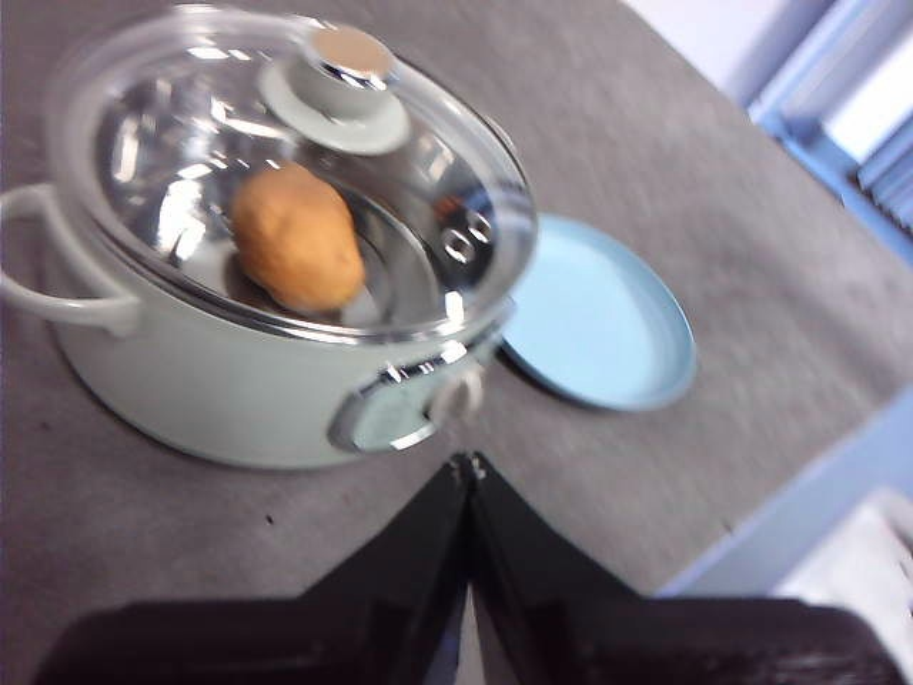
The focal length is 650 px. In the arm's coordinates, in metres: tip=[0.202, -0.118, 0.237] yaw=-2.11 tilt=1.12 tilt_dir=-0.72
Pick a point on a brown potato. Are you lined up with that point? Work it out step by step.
Brown potato: at (293, 227)
Spot straight below the gripper: below the image
Error right in the image ≈ -0.051 m
Error up in the image ≈ 0.202 m
Image right, in the arm's axes = (cos(yaw), sin(yaw)) = (cos(-2.11), sin(-2.11)) = (-0.513, -0.858)
Image up, in the arm's axes = (-sin(yaw), cos(yaw)) = (0.858, -0.513)
Move = error right · image right + error up · image up = -0.051 · (-0.513, -0.858) + 0.202 · (0.858, -0.513) = (0.199, -0.060) m
New position = tip + move = (0.202, -0.118) + (0.199, -0.060) = (0.401, -0.178) m
Distance to move = √(0.199² + (-0.060)²) = 0.208 m
Lined up (within 0.02 m)? 0.208 ≥ 0.02, so no
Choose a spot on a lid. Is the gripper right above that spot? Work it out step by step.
Lid: at (201, 96)
Spot straight below the gripper: below the image
Error right in the image ≈ -0.116 m
Error up in the image ≈ 0.277 m
Image right, in the arm's axes = (cos(yaw), sin(yaw)) = (cos(-2.11), sin(-2.11)) = (-0.513, -0.858)
Image up, in the arm's axes = (-sin(yaw), cos(yaw)) = (0.858, -0.513)
Move = error right · image right + error up · image up = -0.116 · (-0.513, -0.858) + 0.277 · (0.858, -0.513) = (0.297, -0.043) m
New position = tip + move = (0.202, -0.118) + (0.297, -0.043) = (0.499, -0.161) m
Distance to move = √(0.297² + (-0.043)²) = 0.300 m
Lined up (within 0.02 m)? 0.300 ≥ 0.02, so no
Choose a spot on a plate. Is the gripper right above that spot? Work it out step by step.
Plate: at (597, 328)
Spot straight below the gripper: below the image
Error right in the image ≈ 0.199 m
Error up in the image ≈ 0.300 m
Image right, in the arm's axes = (cos(yaw), sin(yaw)) = (cos(-2.11), sin(-2.11)) = (-0.513, -0.858)
Image up, in the arm's axes = (-sin(yaw), cos(yaw)) = (0.858, -0.513)
Move = error right · image right + error up · image up = 0.199 · (-0.513, -0.858) + 0.300 · (0.858, -0.513) = (0.155, -0.325) m
New position = tip + move = (0.202, -0.118) + (0.155, -0.325) = (0.357, -0.443) m
Distance to move = √(0.155² + (-0.325)²) = 0.360 m
Lined up (within 0.02 m)? 0.360 ≥ 0.02, so no
